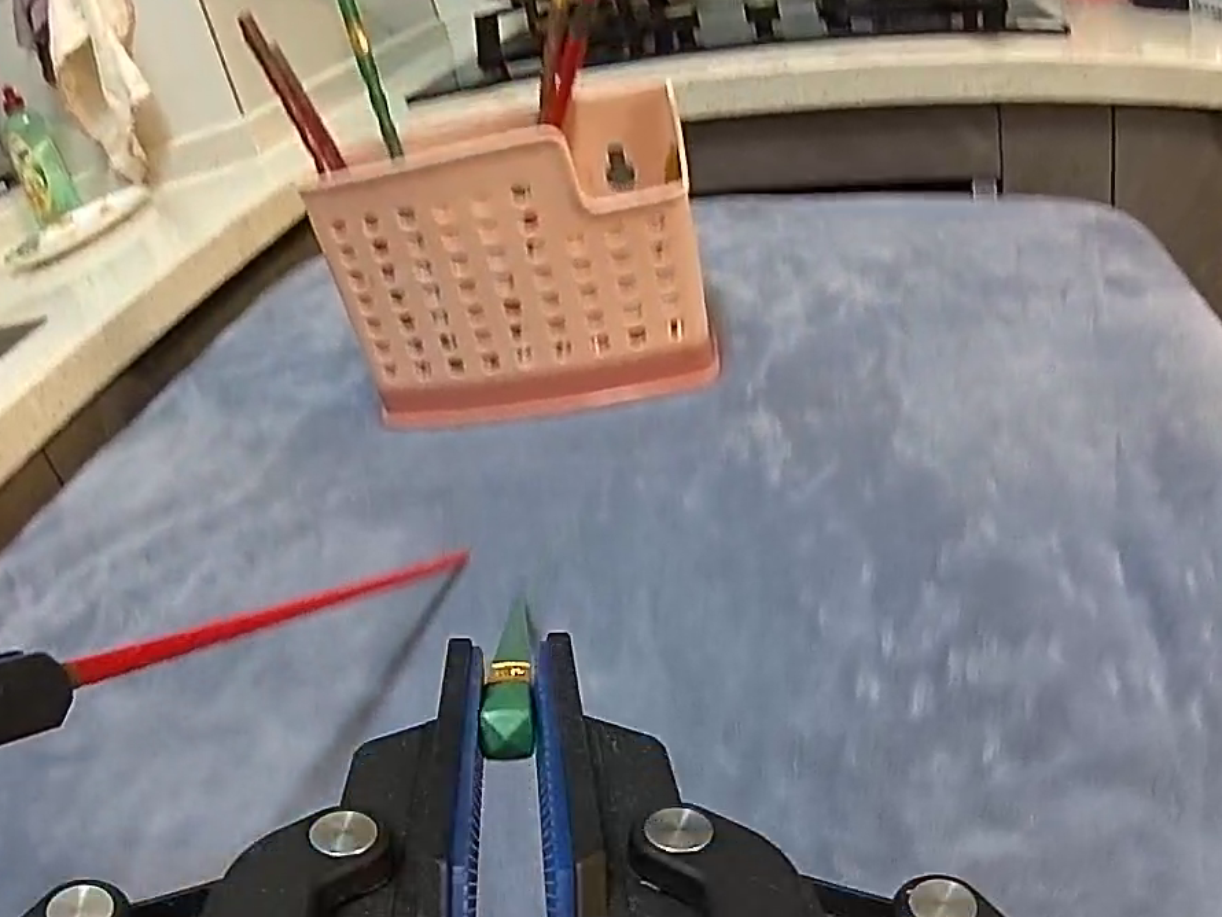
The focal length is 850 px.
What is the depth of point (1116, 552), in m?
0.269
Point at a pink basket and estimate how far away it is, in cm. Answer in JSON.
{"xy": [503, 287], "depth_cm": 41.2}
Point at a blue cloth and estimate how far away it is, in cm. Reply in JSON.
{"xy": [983, 585], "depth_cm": 27.9}
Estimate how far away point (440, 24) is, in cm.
136.0
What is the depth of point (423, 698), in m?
0.312
